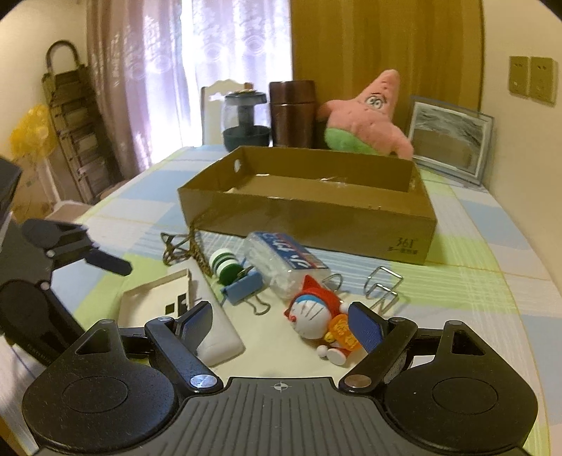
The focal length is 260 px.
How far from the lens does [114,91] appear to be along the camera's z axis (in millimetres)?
1473

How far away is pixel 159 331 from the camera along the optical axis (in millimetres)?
80

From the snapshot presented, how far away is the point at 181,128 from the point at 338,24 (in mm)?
1368

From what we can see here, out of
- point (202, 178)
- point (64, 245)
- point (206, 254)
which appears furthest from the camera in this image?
point (202, 178)

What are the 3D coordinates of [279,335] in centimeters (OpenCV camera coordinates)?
(-0.1, 8.4, 22.9)

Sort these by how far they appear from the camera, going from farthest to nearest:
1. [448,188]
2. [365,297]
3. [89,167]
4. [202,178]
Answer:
[89,167] > [448,188] > [202,178] > [365,297]

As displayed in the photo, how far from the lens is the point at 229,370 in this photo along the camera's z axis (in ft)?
0.652

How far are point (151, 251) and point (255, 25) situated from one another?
148.4 centimetres

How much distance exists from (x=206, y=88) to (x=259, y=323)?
143.4 cm

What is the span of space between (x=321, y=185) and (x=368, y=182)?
91mm

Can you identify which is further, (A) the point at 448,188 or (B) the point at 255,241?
(A) the point at 448,188

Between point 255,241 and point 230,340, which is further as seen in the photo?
point 255,241

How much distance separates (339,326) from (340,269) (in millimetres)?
112

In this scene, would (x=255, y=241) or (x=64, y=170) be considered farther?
(x=64, y=170)

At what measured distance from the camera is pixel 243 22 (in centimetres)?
108.7

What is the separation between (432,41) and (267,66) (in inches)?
43.64

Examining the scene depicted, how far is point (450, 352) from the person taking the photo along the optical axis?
62 mm

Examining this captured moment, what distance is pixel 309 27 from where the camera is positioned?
483mm

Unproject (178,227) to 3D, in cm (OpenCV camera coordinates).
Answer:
(-15.7, -2.4, 38.3)

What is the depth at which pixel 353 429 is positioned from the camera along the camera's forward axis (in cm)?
4.1

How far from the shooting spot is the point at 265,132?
2.041ft

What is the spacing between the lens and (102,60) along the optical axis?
133.7 centimetres

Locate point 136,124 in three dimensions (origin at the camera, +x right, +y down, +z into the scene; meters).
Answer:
(-1.070, -0.878, 1.607)
